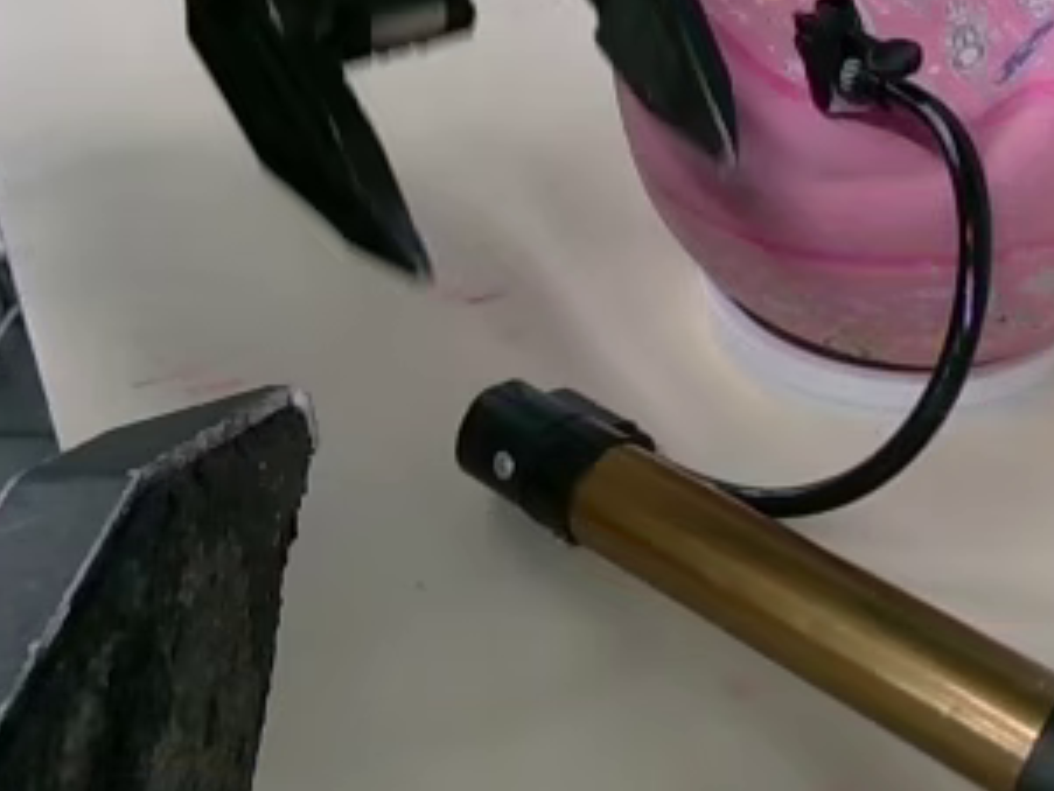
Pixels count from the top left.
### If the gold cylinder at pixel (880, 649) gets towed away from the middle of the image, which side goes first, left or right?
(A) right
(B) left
A

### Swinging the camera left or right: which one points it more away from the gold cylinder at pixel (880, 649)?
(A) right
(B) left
B

